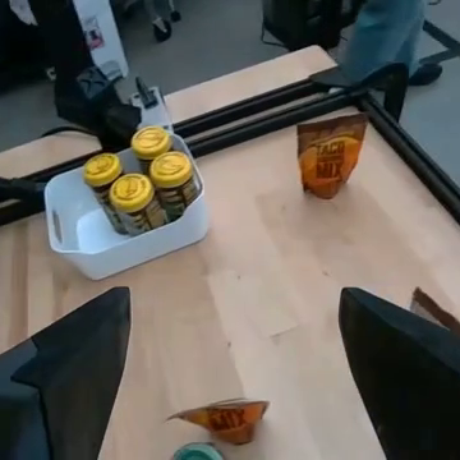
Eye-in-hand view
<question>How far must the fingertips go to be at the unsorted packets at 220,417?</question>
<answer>28.8 cm</answer>
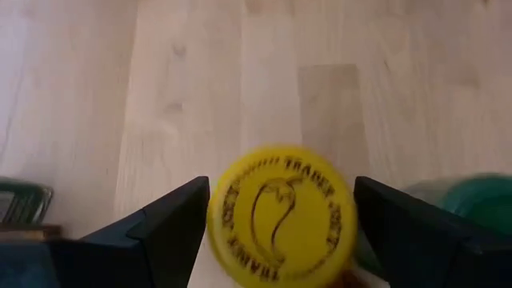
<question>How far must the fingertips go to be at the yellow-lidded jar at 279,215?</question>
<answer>3.0 cm</answer>
